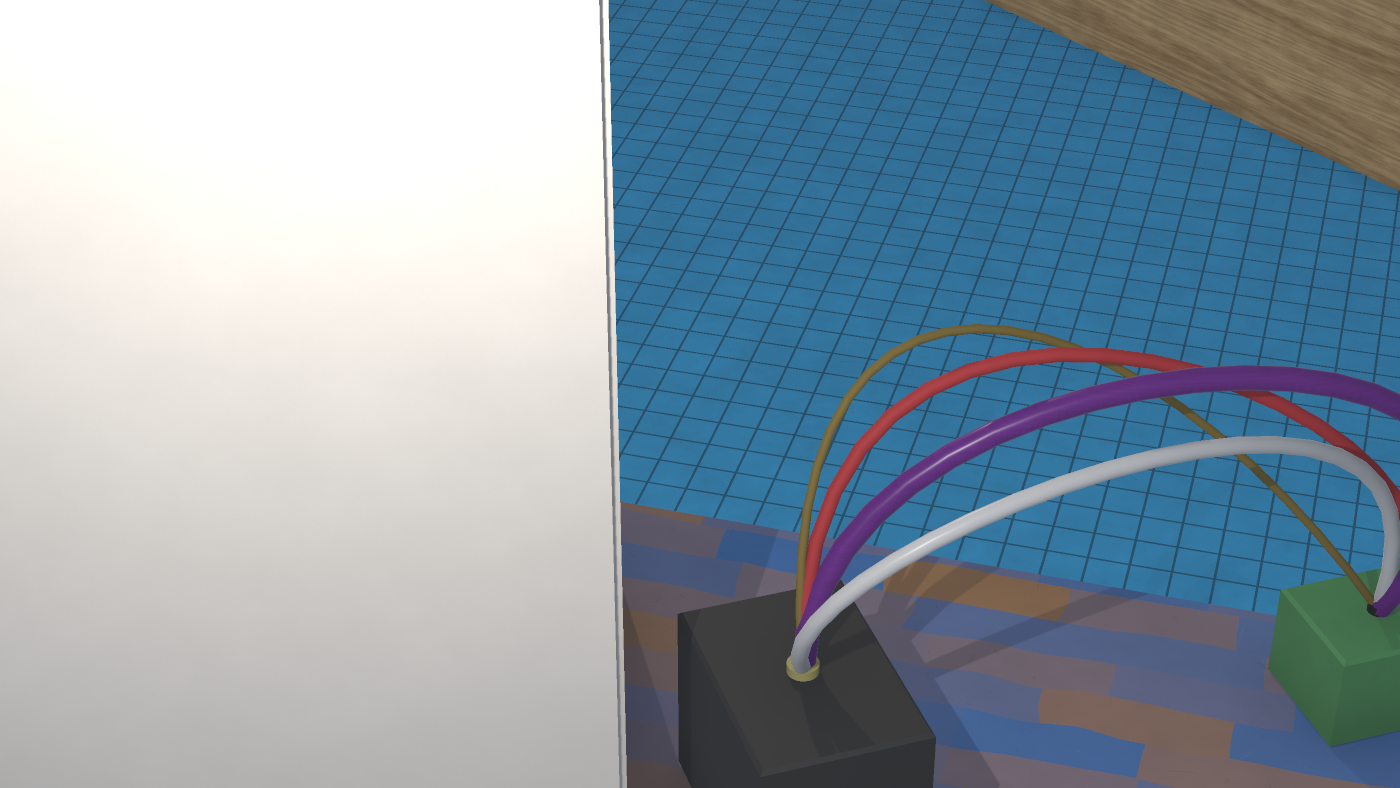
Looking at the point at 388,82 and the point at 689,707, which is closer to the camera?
the point at 388,82

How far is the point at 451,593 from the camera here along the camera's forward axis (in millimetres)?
1089

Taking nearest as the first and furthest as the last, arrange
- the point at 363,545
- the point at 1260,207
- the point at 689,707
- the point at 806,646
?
1. the point at 363,545
2. the point at 806,646
3. the point at 689,707
4. the point at 1260,207

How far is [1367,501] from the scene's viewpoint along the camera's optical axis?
3.031 meters

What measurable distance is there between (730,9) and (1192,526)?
149.4cm

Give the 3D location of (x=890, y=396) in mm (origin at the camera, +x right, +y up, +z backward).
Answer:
(240, -3, -3217)

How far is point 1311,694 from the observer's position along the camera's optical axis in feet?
4.495

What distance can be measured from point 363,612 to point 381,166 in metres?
0.217

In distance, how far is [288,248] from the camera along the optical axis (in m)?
0.990

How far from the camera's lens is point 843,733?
121.8 cm

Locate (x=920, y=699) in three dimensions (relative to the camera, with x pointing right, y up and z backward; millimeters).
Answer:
(120, -167, -1396)

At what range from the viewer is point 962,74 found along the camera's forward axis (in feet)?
12.983

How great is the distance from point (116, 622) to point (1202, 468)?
85.65 inches

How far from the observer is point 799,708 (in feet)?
4.047

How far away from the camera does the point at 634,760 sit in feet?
4.447

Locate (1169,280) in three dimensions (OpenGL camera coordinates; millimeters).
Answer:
(633, 153, -3448)

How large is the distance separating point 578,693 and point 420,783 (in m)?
0.087

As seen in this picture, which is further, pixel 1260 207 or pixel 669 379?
pixel 1260 207

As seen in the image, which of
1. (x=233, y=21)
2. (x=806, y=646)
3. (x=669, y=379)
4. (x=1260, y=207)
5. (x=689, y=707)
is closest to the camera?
(x=233, y=21)

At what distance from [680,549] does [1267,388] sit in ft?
1.370

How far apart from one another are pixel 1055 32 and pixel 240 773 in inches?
123.19

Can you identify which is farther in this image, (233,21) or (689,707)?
(689,707)

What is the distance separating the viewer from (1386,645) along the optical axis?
134.1 centimetres
